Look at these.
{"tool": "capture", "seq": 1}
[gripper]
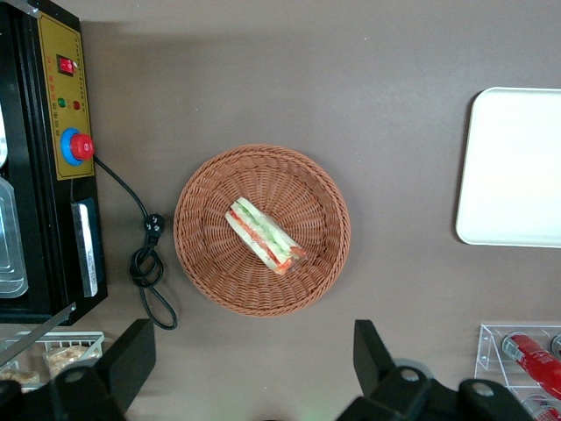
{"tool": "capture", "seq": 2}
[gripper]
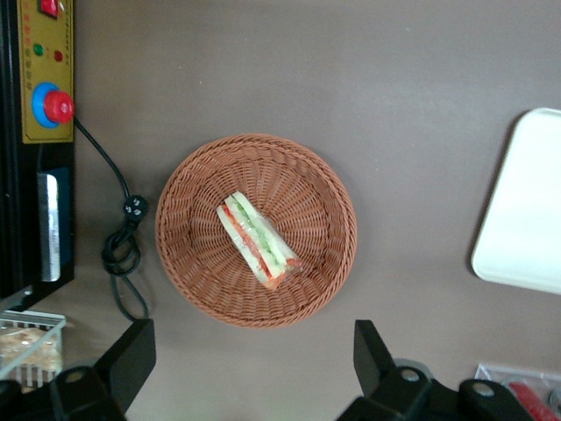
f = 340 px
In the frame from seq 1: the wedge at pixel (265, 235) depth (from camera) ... 513 mm
